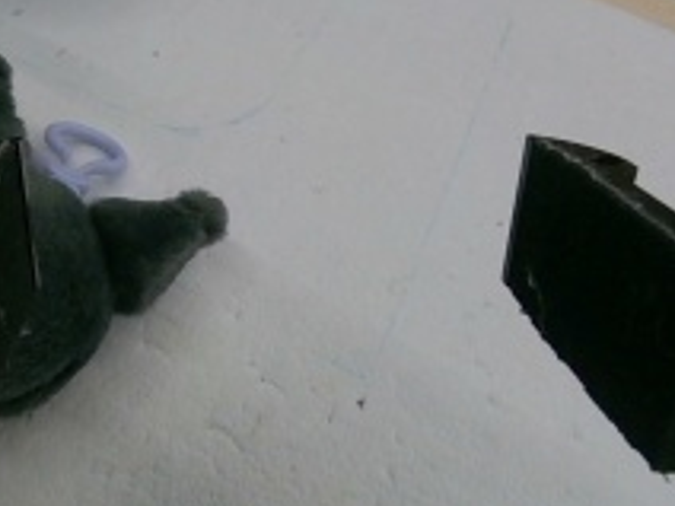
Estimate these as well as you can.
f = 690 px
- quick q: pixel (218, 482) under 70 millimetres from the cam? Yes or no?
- No.
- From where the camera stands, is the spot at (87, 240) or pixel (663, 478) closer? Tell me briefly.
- The spot at (87, 240), I think.
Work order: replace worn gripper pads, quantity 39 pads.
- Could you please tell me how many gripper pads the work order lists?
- 39 pads
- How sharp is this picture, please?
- Rather soft and slightly blurry
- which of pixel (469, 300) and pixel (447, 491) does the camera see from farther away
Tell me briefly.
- Probably pixel (469, 300).
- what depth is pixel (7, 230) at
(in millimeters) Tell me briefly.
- 94 millimetres from the camera.
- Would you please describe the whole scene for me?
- A pale, slightly marked surface fills most of the view, with a dark, fuzzy, rounded object at the left and a light purple loop beside it. Dark gripper fingers come in from the left and right edges.
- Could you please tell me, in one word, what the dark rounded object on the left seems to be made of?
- Fabric
